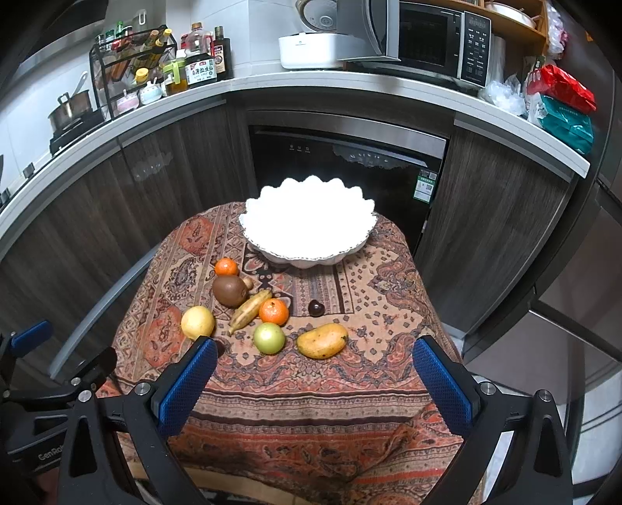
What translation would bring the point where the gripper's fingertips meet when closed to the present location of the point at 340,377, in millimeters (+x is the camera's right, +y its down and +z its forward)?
(37, 124, 194)

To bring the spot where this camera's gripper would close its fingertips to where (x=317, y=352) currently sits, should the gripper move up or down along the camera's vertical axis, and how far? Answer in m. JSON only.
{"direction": "down", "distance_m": 0.085}

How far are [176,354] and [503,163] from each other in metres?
0.747

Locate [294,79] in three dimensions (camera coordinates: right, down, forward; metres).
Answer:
(-0.048, -0.460, 0.456)

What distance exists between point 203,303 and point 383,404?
1.160 feet

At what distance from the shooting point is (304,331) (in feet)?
1.248

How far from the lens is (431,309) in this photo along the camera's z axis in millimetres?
430

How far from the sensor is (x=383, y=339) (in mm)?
363

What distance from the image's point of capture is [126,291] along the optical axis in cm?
54.4

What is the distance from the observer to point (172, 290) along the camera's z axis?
1.427 ft

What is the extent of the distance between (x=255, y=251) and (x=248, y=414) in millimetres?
330

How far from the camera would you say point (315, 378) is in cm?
32.4

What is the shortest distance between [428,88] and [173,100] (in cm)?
59.4

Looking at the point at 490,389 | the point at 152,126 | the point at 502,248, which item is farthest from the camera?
the point at 502,248

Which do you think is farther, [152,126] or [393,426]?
[152,126]

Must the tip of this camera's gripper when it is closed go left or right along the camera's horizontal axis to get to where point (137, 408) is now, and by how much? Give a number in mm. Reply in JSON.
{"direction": "left", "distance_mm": 58}

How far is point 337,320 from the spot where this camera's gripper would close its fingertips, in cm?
26.9

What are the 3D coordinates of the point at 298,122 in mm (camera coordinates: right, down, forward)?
(-43, -399, 573)

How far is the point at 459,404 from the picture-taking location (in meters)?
0.063

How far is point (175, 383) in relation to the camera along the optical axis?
0.071 meters

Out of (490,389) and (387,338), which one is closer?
(490,389)

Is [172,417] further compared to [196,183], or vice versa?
[196,183]

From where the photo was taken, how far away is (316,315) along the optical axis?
0.393m

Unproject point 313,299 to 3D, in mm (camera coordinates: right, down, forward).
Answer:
(-1, 56, 422)

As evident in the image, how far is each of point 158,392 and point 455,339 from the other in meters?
1.008

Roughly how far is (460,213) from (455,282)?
24.5 centimetres

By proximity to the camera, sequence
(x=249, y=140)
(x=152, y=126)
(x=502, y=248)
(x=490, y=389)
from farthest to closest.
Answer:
1. (x=249, y=140)
2. (x=502, y=248)
3. (x=152, y=126)
4. (x=490, y=389)
